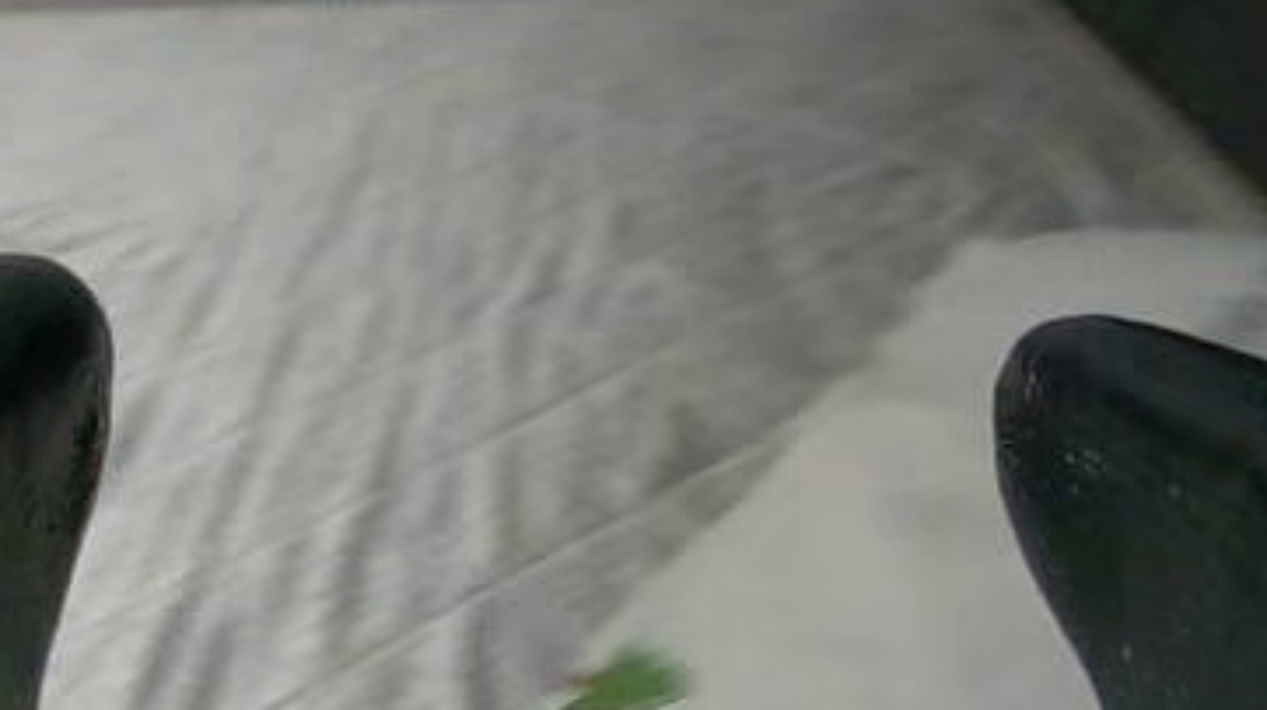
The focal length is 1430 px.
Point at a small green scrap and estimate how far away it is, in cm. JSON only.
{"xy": [645, 680], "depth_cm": 44.1}
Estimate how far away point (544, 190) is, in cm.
103.3
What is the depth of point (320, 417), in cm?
79.0
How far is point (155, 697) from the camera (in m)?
0.608
